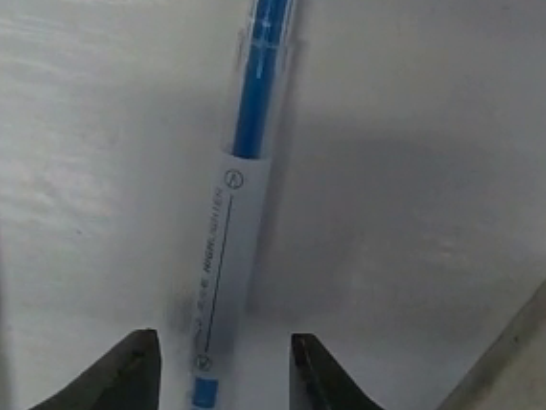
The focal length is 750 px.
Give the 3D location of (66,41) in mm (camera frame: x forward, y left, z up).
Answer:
(132, 36, 28)

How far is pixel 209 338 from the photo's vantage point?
6.10 inches

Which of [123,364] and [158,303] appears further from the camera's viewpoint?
[158,303]

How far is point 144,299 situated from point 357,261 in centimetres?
4.4

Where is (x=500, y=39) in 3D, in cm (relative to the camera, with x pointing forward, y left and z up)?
(13.4, -4.0, 2.9)

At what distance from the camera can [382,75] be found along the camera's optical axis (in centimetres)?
13.6

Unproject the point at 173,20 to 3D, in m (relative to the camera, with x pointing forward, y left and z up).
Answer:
(0.131, 0.017, 0.032)

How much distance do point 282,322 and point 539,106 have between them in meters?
0.065

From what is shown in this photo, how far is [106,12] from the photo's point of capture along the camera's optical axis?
131 millimetres

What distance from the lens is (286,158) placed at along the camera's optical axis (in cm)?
14.2

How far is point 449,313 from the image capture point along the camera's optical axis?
0.156 metres

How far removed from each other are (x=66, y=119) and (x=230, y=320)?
2.03 inches

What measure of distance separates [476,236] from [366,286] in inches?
0.93

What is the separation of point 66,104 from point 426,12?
66 millimetres

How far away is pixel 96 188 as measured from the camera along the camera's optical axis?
143 mm

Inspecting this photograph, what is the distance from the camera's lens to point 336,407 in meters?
0.103

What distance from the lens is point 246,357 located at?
0.159 meters

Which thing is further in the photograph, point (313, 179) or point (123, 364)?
point (313, 179)

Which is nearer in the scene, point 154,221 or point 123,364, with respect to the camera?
point 123,364

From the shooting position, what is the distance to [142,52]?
0.438 ft
